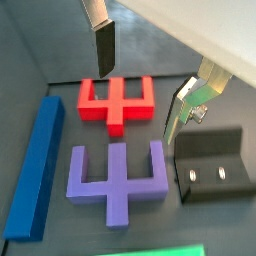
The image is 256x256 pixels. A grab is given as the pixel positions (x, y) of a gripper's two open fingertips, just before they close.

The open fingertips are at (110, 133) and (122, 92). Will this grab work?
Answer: No

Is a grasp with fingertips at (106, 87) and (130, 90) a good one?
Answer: Yes

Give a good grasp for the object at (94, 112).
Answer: [[104, 96], [130, 127]]

